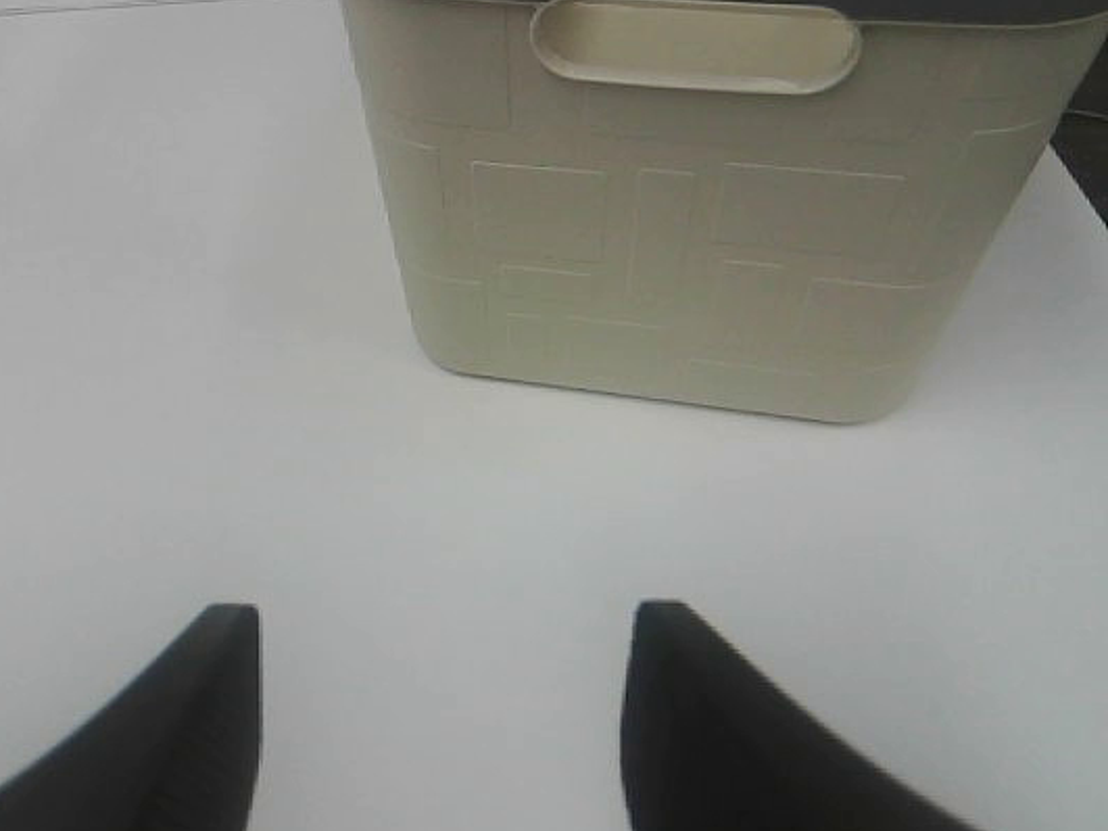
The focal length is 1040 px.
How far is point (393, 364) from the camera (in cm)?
48.9
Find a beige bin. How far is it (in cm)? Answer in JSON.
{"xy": [702, 193], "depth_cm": 35.2}
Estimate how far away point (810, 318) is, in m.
0.393
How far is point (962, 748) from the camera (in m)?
0.351
